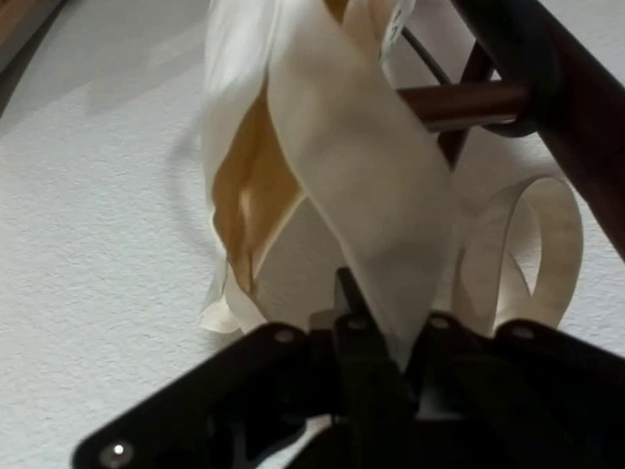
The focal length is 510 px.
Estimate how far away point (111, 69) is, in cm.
89.4
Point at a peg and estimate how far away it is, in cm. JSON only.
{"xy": [468, 105], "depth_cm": 21.5}
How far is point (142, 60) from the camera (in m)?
0.91
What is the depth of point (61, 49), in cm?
98.9
